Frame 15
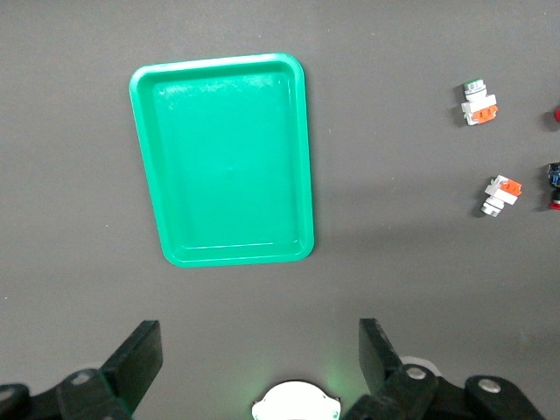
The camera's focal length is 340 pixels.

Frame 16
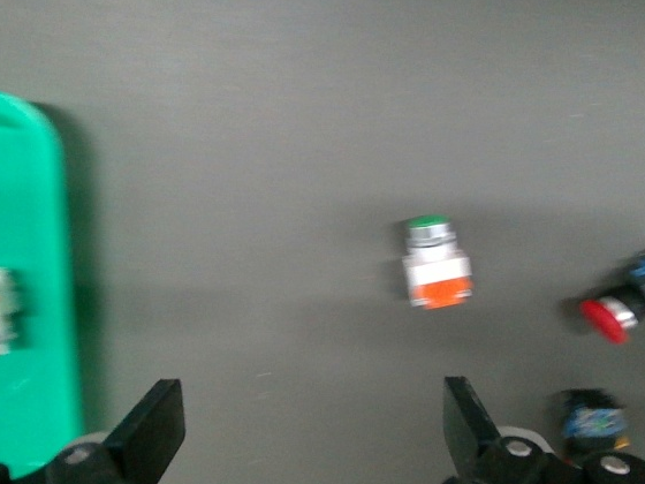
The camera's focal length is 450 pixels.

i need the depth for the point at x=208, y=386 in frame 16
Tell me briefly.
Roughly 374 millimetres from the viewpoint.

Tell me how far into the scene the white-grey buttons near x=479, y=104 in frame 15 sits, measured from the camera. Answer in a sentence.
That's 496 millimetres.

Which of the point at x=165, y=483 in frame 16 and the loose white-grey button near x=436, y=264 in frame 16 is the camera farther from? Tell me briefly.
The point at x=165, y=483 in frame 16, by depth.

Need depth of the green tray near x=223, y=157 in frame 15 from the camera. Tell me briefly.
Estimated at 561 millimetres.

